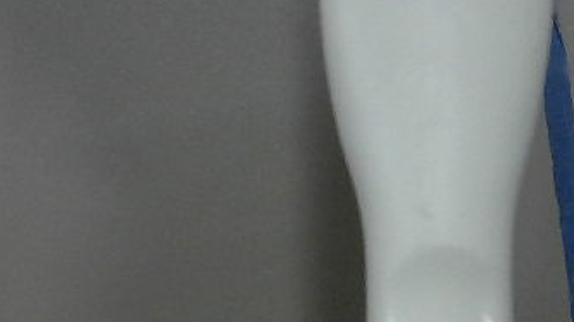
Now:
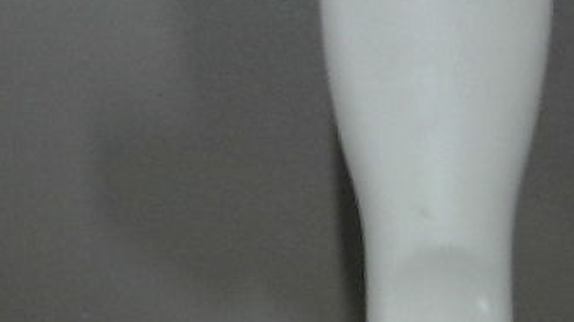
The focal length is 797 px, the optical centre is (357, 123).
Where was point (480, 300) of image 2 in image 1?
moved
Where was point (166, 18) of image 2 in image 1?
out of view
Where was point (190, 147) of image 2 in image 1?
out of view
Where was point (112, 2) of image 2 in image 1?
out of view
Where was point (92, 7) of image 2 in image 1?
out of view
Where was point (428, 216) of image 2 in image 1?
moved
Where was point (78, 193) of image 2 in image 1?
out of view
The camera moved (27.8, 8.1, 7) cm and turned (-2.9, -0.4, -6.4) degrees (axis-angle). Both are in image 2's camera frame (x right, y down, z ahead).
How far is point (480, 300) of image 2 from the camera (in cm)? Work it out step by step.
Same point in image 1: it moved, so can't triangulate
Depth ≈ 13.1 cm
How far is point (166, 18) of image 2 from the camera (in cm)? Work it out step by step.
Same point in image 1: out of view, so can't triangulate
Depth ≈ 21.3 cm
